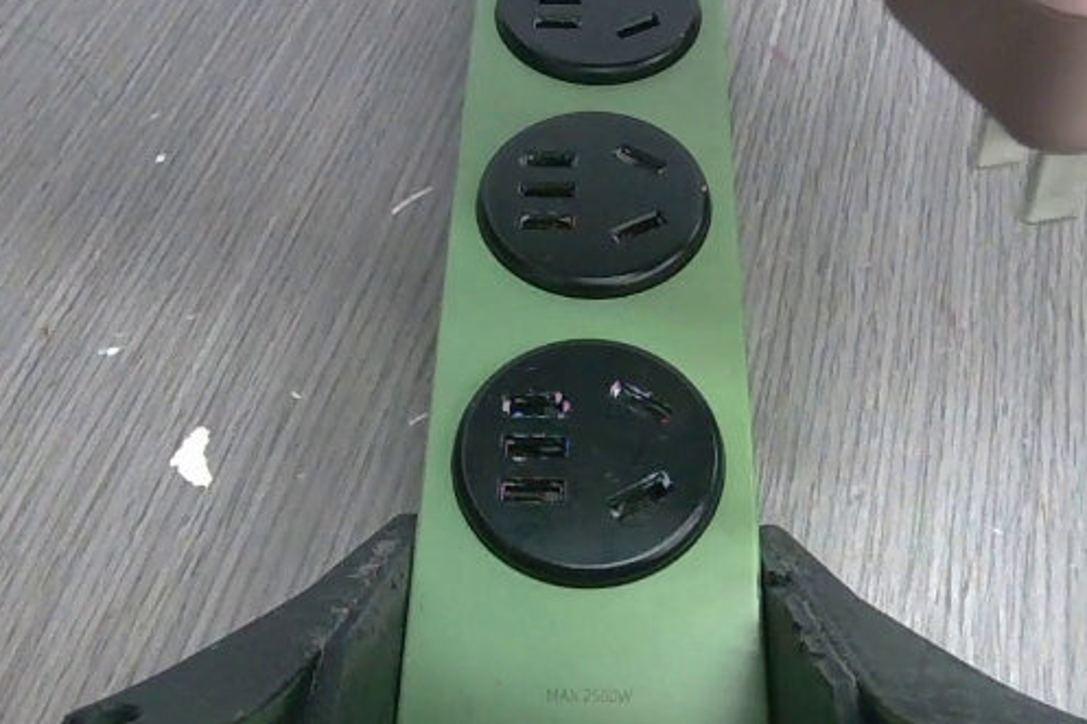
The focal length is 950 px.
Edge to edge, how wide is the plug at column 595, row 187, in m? 0.036 m
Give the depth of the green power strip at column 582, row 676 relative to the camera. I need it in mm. 114 mm
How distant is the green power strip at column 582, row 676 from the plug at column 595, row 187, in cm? 7.5 cm
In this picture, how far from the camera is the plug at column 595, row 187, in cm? 14.7 cm
